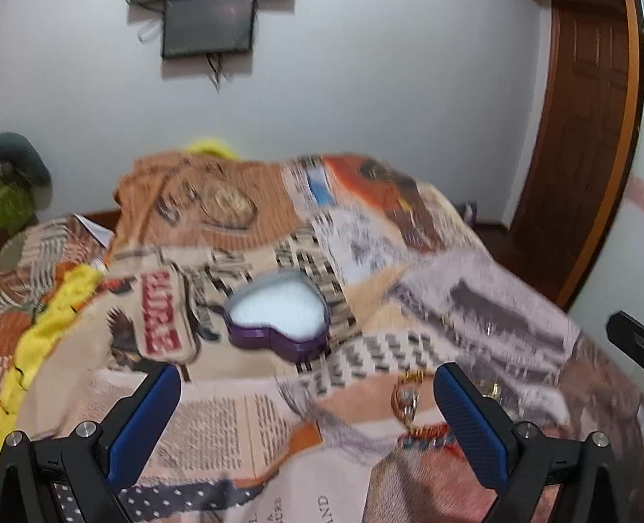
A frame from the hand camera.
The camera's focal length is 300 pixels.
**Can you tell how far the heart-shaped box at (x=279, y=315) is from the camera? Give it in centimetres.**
I'd say 28.1 centimetres.

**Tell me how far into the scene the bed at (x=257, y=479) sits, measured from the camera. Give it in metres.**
Its depth is about 0.162 metres.

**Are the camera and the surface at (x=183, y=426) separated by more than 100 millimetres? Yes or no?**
Yes

